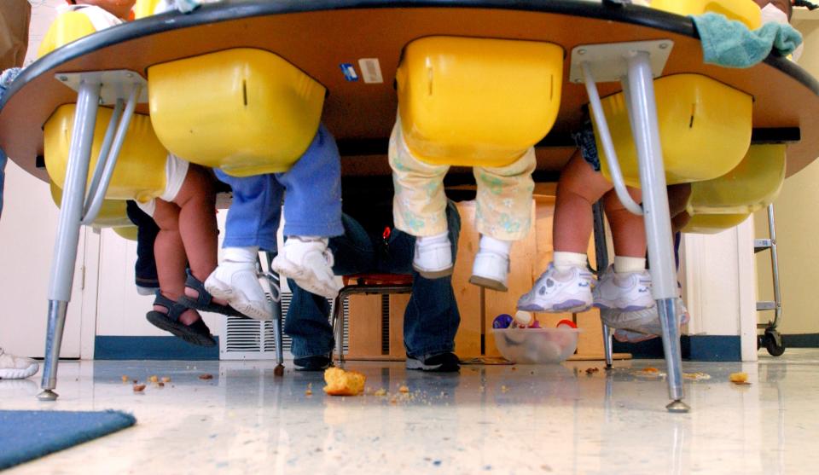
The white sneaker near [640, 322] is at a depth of 6 feet.
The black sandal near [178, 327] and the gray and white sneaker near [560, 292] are 2 feet apart.
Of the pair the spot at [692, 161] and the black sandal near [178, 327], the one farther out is the black sandal near [178, 327].
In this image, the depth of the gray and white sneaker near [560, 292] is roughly 6 feet.
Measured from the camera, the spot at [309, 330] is 8 feet away.
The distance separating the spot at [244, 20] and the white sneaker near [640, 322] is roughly 3 feet.
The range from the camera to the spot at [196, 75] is 5 feet.
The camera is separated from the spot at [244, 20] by 5 feet.
